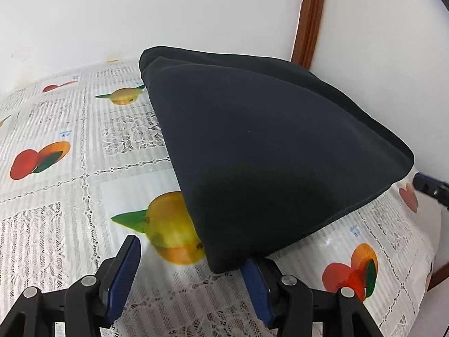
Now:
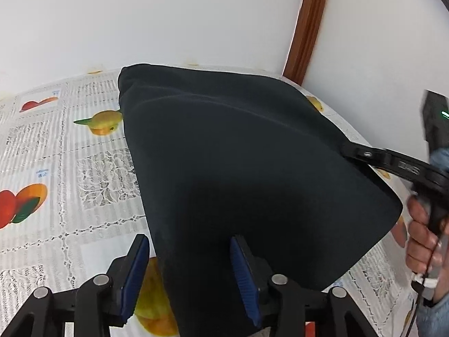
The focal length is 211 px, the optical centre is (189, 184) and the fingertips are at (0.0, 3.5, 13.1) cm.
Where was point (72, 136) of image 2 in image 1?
[94, 106]
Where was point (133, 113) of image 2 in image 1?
[157, 78]
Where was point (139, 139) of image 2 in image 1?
[162, 101]
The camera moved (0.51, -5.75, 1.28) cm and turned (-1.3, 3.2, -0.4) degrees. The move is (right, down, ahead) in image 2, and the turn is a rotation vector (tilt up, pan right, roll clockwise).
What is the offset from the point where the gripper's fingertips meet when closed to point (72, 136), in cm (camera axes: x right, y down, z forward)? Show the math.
In image 1: (94, 106)
Lens distortion: too large to triangulate
Depth by eye ≈ 25.2 cm
Right of the camera ≈ -16.1 cm
Down from the camera ≈ -6.7 cm
Offset = (right, down, depth) - fingertips = (-16.1, -6.7, 25.2) - (0.0, 3.5, 13.1) = (-16.1, -10.2, 12.1) cm
Between the fingers? no
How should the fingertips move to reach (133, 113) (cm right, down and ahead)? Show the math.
In image 1: (157, 78)
Lens distortion: too large to triangulate
Depth by eye ≈ 20.4 cm
Right of the camera ≈ -5.8 cm
Down from the camera ≈ -7.4 cm
Offset = (right, down, depth) - fingertips = (-5.8, -7.4, 20.4) - (0.0, 3.5, 13.1) = (-5.8, -10.9, 7.3) cm
Between the fingers? no
